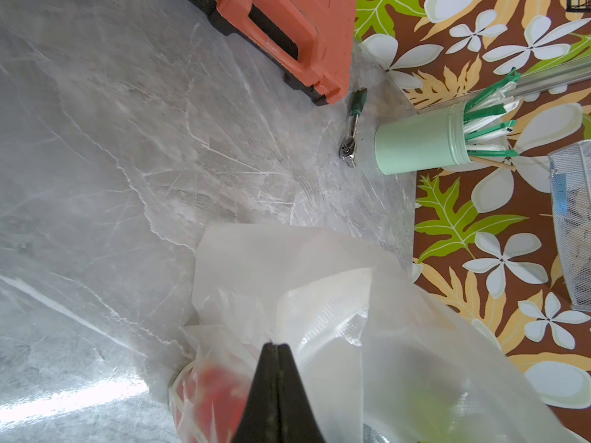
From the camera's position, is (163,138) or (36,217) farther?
(163,138)

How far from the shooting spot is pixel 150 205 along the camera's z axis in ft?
0.76

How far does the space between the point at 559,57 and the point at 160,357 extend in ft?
2.87

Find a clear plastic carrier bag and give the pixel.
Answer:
(304,275)

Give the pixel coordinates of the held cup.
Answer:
(216, 387)

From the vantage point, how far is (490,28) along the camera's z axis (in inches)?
19.98

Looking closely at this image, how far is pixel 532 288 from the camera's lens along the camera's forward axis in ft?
1.91

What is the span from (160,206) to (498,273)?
28.59 inches

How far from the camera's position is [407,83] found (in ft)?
2.21

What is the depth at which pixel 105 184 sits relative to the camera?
20.4 centimetres

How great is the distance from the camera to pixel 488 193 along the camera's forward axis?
2.167 feet

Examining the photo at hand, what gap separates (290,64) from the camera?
1.035ft

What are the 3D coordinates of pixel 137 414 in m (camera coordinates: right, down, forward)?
(-0.149, 0.170, 0.223)

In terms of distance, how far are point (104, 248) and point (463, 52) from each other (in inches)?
28.98

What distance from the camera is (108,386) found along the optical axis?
206 mm

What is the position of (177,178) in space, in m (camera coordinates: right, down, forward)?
(-0.124, -0.042, 0.249)

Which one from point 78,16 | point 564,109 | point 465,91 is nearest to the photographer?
point 78,16

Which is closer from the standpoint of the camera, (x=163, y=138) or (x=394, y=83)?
(x=163, y=138)

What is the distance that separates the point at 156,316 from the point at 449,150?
1.676 feet
